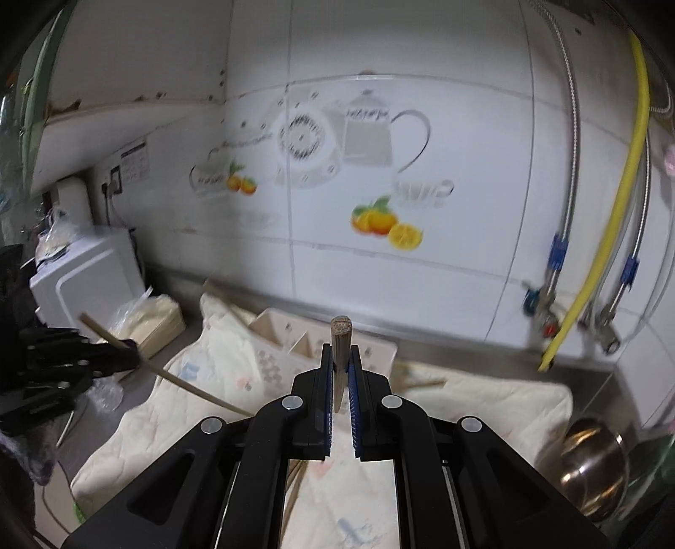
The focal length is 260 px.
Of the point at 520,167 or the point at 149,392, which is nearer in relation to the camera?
the point at 520,167

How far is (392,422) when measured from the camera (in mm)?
72

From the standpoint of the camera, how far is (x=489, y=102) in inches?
8.26

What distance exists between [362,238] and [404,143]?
144 mm

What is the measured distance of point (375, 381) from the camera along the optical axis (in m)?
0.095

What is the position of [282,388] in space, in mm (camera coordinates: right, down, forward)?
(-82, 150, 359)

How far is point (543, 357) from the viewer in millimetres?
309

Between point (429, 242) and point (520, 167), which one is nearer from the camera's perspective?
point (520, 167)

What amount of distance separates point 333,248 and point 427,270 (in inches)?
5.50

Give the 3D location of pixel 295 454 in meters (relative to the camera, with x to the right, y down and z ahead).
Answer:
(-0.012, 0.049, 0.064)

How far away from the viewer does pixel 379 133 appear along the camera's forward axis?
0.923ft

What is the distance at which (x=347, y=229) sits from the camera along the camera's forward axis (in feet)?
1.184

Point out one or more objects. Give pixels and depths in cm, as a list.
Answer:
- chopstick (340, 338): 10.4 cm
- mat (485, 401): 34.8 cm

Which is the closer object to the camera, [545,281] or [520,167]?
[520,167]

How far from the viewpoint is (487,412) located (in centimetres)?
34.2

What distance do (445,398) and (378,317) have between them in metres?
0.179

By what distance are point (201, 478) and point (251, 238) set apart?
42.5 cm

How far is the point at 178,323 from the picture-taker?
20.79 inches
